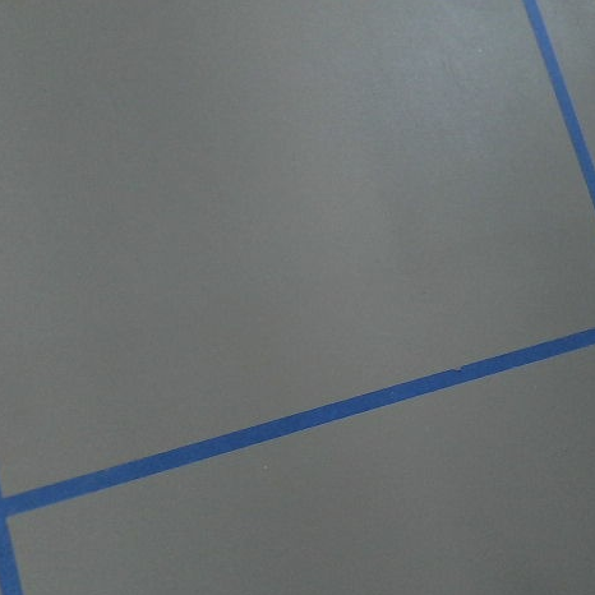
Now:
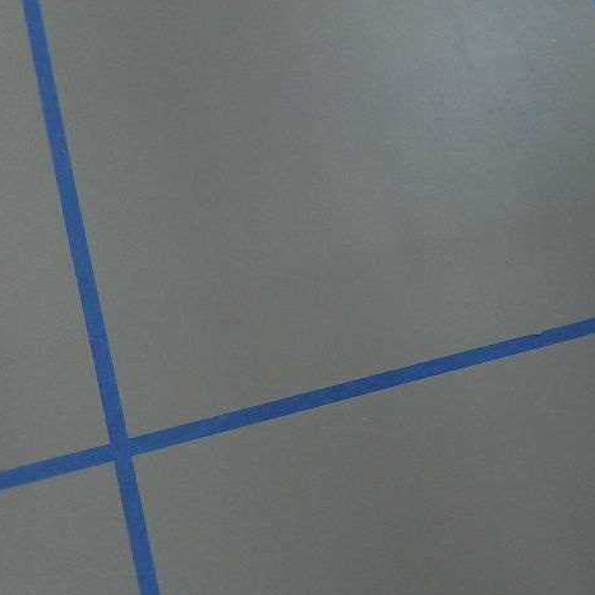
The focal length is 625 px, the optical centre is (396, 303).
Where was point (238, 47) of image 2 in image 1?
[130, 63]
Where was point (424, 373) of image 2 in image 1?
[333, 415]
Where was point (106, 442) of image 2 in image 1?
out of view
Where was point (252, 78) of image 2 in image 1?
[145, 97]
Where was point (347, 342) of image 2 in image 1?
[249, 385]
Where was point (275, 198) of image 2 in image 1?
[169, 229]
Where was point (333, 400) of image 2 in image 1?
[233, 448]
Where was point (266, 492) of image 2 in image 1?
[157, 551]
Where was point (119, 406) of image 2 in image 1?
out of view
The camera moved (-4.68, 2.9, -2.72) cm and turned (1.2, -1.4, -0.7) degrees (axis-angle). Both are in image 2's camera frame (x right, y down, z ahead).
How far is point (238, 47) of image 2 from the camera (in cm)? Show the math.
Same point in image 1: (130, 63)
Lens distortion: small
With the camera's turn undone = (130, 63) rotated by (-1.2, 1.4, 0.7) degrees = (153, 77)
Disparity in x = 153 - 238 = -85 px
Pixels from centre = 153 - 396 = -243 px
Depth = (focal length × move right - pixels from centre × move ahead) / disparity = (625 × (-4.68) - (-243) × (-2.72)) / (-85) = (-2925 - 660.96) / (-85) = -3585.96 / (-85) = 42.2 cm
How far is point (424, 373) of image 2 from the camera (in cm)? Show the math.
Same point in image 1: (333, 415)
Lens distortion: small
With the camera's turn undone = (333, 415) rotated by (-1.2, 1.4, 0.7) degrees = (347, 428)
Disparity in x = 347 - 424 = -77 px
Pixels from centre = 347 - 396 = -49 px
Depth = (focal length × move right - pixels from centre × move ahead) / disparity = (625 × (-4.68) - (-49) × (-2.72)) / (-77) = (-2925 - 133.28) / (-77) = -3058.28 / (-77) = 39.7 cm
